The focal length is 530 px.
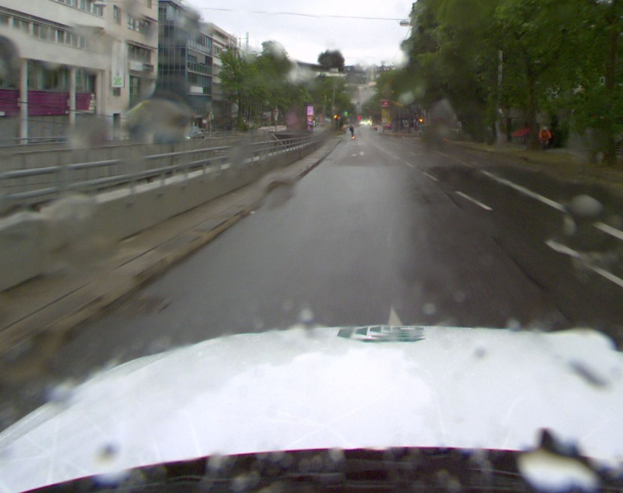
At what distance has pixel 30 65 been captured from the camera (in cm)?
3920

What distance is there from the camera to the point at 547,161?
1916cm

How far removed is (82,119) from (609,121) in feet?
147

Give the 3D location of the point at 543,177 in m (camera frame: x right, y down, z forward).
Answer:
(7.37, -2.10, 15.97)

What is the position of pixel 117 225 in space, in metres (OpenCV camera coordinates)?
(-2.36, -0.31, 6.94)

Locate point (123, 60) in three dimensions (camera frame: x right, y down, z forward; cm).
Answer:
(-1690, -1659, 4747)

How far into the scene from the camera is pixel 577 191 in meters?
12.2

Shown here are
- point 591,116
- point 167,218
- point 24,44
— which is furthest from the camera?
point 24,44

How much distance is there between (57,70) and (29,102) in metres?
10.6

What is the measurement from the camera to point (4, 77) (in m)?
35.4

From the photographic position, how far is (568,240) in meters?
6.99

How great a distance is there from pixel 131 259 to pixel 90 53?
4407cm

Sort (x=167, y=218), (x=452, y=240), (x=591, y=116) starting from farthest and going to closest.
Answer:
(x=591, y=116), (x=167, y=218), (x=452, y=240)

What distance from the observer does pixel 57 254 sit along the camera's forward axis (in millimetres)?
5614

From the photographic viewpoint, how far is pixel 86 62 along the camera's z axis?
43.4 m

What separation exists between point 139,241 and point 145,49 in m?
56.1

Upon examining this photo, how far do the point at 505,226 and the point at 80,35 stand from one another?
4331cm

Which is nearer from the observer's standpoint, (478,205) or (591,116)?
(478,205)

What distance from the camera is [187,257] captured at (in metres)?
6.92

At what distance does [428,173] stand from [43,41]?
3233 cm

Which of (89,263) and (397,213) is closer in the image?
(89,263)

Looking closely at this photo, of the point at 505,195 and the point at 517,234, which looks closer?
the point at 517,234

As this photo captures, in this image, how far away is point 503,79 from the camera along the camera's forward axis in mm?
28554
